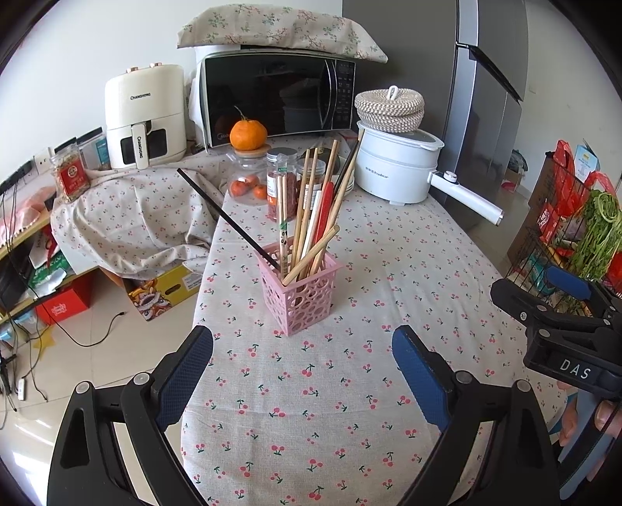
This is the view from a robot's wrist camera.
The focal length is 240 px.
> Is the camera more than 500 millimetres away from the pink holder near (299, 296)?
no
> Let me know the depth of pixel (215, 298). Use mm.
approximately 349 millimetres
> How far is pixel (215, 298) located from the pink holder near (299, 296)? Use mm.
approximately 157 millimetres
